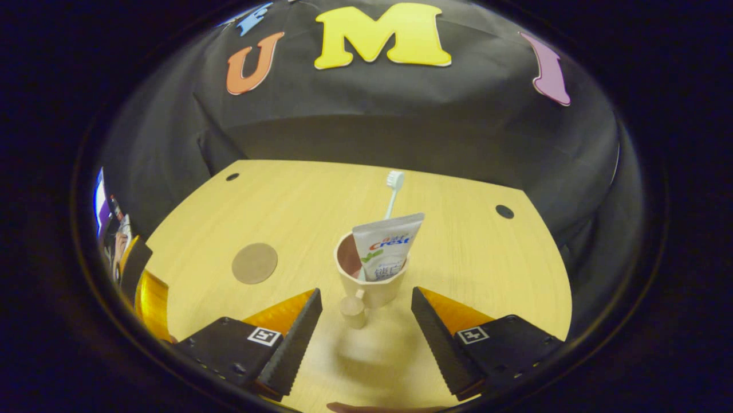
Query: Work out how far the wooden desk located at (x=298, y=206) is from the camera's viewpoint.
Result: 41.3 cm
Query: What is the distance between the wooden desk located at (x=298, y=206) and the beige cup located at (x=372, y=284), measured point to point?
Result: 32.1 cm
Query: camera distance: the beige cup located at (x=372, y=284) less than the round brown coaster located at (x=255, y=263)? Yes or no?
Result: yes
Query: What is the true 3D distance from the white toothpaste tube located at (x=386, y=245) to the round brown coaster located at (x=255, y=263)?
Result: 26.8 cm
